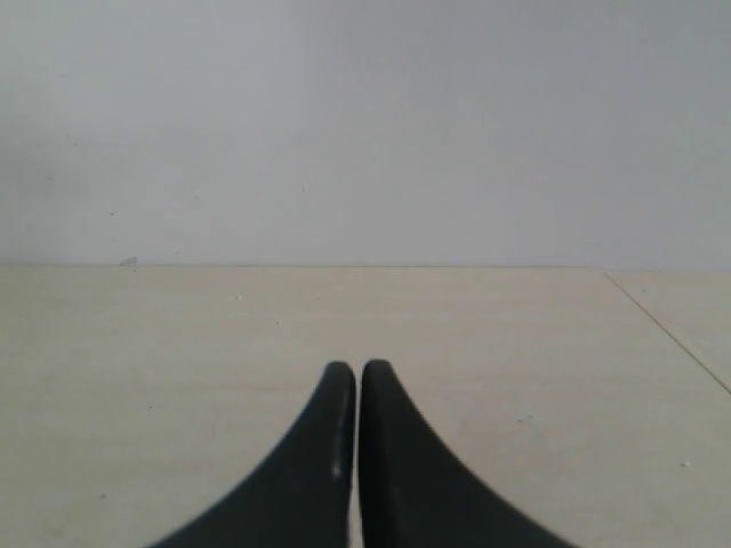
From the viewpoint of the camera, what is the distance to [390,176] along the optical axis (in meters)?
0.657

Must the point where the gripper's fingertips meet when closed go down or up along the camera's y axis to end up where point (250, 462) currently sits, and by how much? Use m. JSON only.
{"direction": "down", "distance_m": 0.113}

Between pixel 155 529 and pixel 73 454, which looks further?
pixel 73 454

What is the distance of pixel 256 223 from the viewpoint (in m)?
0.675

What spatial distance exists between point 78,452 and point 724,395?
0.505m

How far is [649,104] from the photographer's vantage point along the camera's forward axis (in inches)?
24.81

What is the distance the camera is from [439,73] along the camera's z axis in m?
0.609

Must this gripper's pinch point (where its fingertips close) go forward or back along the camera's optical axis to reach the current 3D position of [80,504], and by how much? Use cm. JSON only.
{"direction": "forward", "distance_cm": 22.9}

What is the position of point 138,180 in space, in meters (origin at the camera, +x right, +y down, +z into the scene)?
(-0.258, -0.081, 0.649)

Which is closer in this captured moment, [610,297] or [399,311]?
[399,311]

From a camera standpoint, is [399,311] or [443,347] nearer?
[443,347]

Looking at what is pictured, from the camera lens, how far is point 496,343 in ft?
1.777

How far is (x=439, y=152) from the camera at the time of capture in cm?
64.6

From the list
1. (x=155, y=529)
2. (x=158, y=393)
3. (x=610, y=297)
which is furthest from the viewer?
(x=610, y=297)

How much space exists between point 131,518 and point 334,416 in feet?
1.024

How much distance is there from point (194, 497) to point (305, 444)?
1.038 feet

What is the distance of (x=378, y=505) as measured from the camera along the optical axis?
7.9cm

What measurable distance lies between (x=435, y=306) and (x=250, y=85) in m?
0.312

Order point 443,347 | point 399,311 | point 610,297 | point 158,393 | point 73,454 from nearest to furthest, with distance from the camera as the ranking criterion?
1. point 73,454
2. point 158,393
3. point 443,347
4. point 399,311
5. point 610,297

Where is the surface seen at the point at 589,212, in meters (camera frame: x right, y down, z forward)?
(0.273, -0.046, 0.684)

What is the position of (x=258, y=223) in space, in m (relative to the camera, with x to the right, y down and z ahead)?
(-0.126, -0.034, 0.675)

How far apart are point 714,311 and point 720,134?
0.665ft

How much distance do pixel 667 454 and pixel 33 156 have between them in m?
0.675

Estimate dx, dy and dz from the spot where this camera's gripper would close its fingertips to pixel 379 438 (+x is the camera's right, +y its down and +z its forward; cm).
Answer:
(0.3, -0.3, -3.4)

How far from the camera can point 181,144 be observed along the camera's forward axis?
0.633 meters

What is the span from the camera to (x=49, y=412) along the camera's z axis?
0.429 m

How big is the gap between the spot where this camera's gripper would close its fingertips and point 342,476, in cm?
4.4
